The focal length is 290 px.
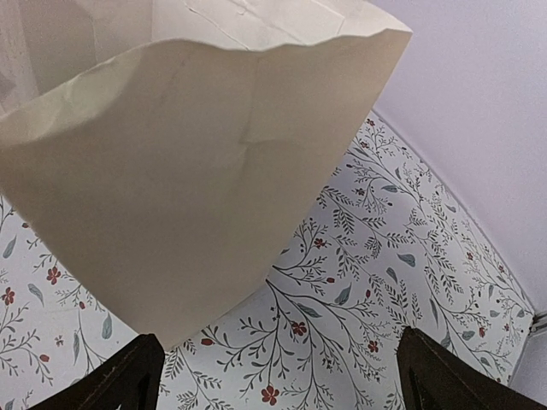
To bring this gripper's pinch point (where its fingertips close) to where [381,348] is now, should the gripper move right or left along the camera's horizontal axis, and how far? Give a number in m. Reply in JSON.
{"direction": "right", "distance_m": 0.119}

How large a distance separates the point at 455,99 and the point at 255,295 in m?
0.453

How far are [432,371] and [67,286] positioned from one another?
311mm

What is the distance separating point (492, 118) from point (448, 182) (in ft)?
0.506

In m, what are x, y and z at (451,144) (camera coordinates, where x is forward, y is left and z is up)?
(0.459, -0.324, 0.107)

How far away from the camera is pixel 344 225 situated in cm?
36.6

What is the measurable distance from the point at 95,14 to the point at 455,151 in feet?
1.817

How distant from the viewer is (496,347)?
1.033 ft

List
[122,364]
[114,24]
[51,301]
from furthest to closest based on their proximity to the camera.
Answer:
[51,301] → [114,24] → [122,364]

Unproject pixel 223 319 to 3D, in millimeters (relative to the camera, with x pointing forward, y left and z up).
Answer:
(266, 50, -114)

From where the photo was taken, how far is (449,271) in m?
0.370

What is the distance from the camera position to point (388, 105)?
21.13 inches

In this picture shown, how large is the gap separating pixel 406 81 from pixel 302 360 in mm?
498

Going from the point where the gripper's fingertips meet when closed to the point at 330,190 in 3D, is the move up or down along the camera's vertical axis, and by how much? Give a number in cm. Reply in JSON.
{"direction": "up", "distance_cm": 7.0}

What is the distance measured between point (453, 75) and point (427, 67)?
51mm

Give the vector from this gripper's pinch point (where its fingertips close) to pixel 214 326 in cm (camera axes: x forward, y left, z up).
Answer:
(16.7, 5.9, -6.7)

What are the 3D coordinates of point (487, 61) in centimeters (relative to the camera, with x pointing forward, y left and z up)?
(34.3, -34.2, 22.8)

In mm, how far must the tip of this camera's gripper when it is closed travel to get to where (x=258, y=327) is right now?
192

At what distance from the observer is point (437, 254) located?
379 mm

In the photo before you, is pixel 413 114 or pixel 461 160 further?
pixel 413 114

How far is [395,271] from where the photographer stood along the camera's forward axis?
346 millimetres

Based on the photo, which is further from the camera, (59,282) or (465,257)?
(465,257)

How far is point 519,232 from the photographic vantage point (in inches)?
15.63

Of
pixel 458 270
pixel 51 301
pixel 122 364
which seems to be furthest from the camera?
pixel 458 270

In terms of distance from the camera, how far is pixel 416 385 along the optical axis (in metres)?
0.077

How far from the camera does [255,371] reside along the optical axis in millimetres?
246

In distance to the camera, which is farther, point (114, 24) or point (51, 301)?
point (51, 301)
